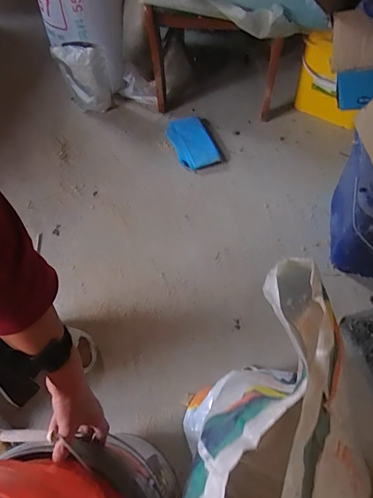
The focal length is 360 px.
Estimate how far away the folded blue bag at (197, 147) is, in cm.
136.6
